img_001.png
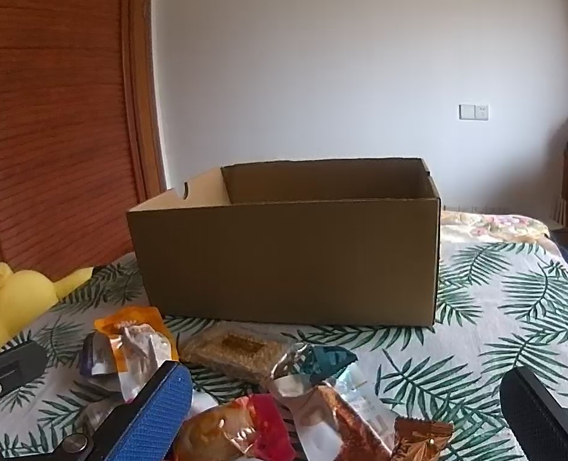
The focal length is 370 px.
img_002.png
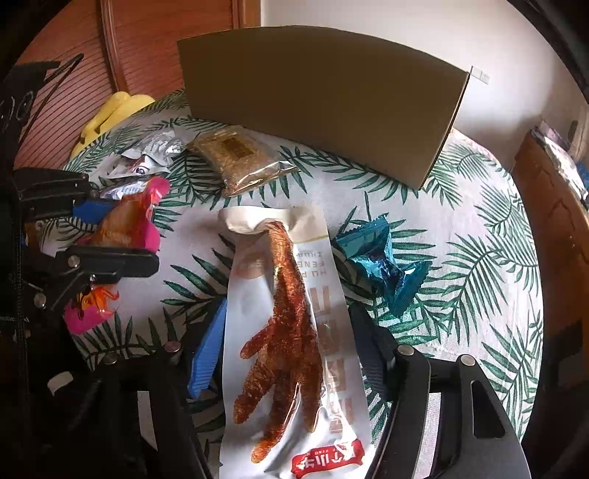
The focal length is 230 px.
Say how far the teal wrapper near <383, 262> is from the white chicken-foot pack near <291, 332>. 7 centimetres
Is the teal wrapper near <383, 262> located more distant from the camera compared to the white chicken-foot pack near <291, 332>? Yes
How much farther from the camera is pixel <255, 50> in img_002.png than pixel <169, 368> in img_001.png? 5 centimetres
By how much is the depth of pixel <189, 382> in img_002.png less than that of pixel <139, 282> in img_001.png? 44 centimetres
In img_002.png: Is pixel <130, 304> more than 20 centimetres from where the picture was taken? No
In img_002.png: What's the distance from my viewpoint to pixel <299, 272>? 12 centimetres
